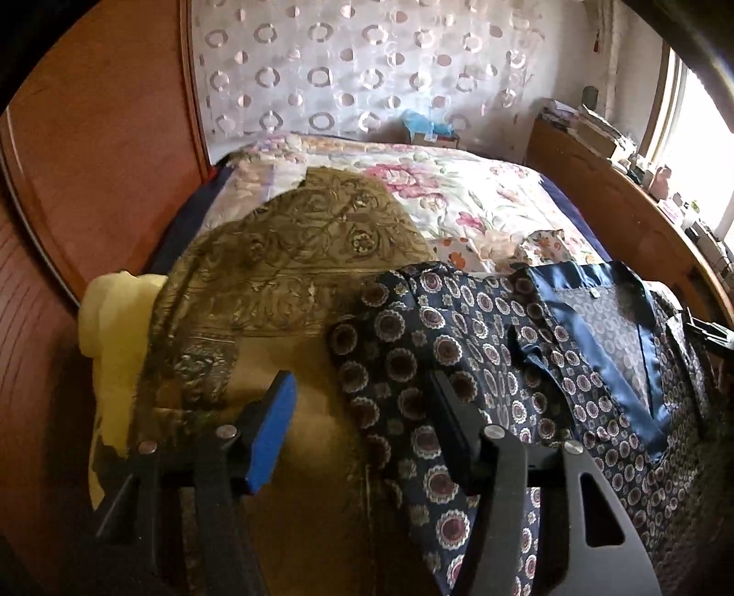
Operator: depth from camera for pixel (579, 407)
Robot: Roughly 153 millimetres from the viewpoint.
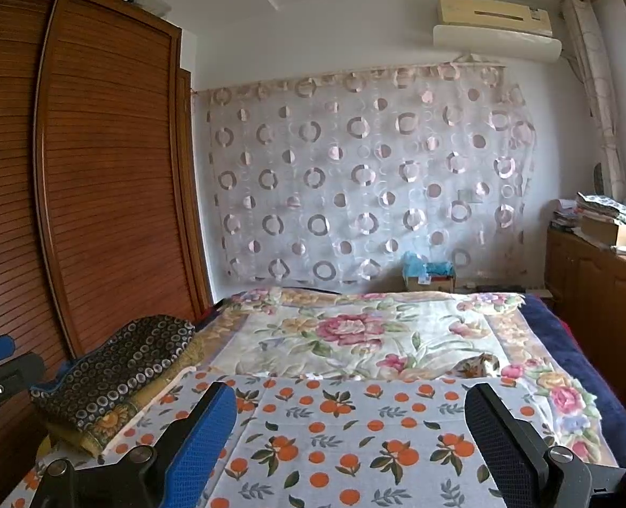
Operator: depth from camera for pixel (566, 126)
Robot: Roughly 1623 millimetres from the viewpoint.
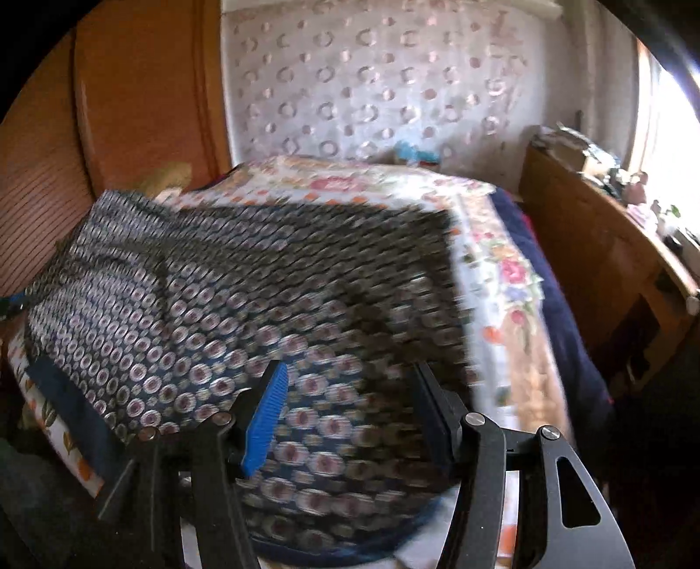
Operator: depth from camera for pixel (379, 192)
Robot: Roughly 1095 millimetres from the viewpoint.
